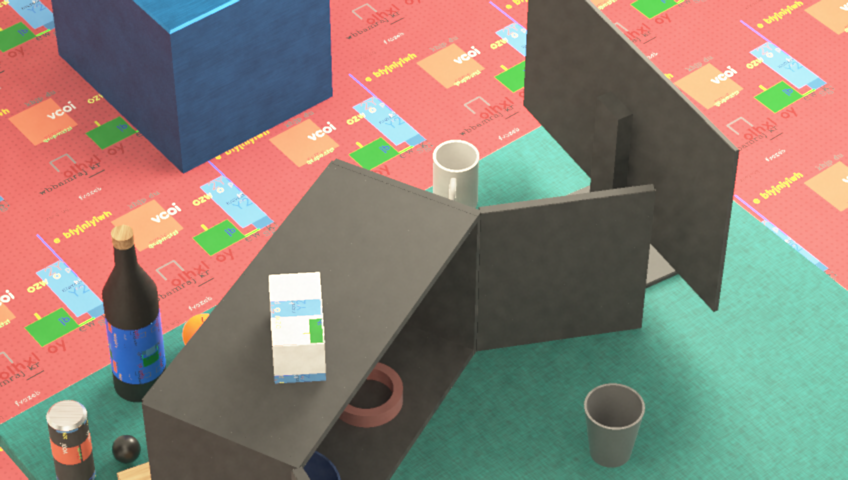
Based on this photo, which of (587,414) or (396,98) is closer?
(587,414)

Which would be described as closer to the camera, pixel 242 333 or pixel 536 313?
pixel 242 333

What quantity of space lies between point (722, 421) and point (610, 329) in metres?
0.222

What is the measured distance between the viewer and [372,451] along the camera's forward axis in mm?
3261

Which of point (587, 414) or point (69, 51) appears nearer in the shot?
point (587, 414)

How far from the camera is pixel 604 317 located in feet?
11.171

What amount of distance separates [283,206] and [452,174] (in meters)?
1.115

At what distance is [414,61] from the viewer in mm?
4912

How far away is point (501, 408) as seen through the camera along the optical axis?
10.933 ft

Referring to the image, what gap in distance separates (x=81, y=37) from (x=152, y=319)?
64.91 inches

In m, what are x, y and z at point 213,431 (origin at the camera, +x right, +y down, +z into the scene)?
(-0.260, 0.237, 2.934)

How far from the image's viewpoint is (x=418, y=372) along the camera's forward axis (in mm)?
3363

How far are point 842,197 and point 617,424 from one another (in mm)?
1500

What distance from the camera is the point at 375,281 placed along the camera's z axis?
311.6 centimetres

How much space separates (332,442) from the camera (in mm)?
3272

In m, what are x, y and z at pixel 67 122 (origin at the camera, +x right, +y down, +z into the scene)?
(-0.718, -0.236, 4.776)

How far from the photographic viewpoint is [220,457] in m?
2.961

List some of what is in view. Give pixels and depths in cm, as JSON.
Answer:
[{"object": "can", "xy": [70, 441], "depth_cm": 314.8}, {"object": "bottle", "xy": [132, 321], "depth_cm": 321.8}]
